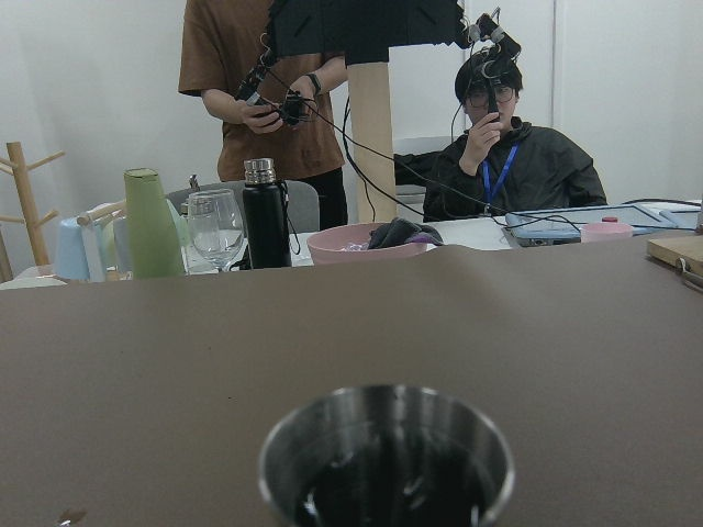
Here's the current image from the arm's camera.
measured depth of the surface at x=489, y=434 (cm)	28.8
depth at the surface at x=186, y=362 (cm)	41.1
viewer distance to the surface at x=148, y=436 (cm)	31.5
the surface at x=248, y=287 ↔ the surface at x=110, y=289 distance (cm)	17.8
